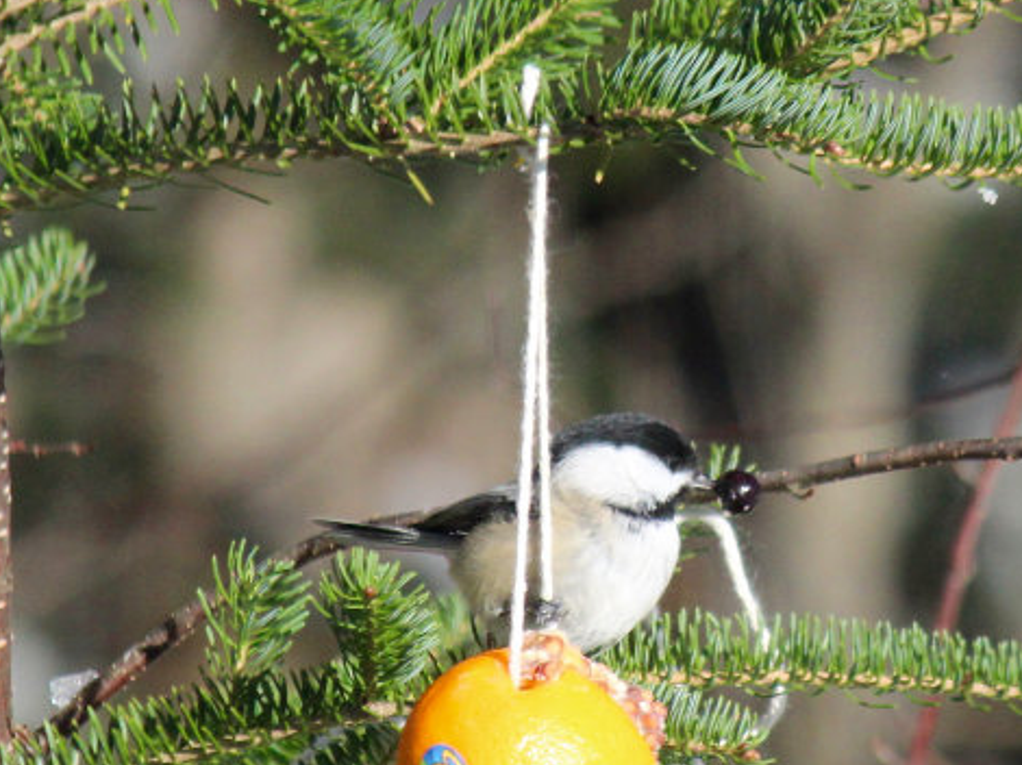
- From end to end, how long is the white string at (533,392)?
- I'd say 141mm.
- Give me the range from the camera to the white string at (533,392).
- Roughly 562mm from the viewpoint.
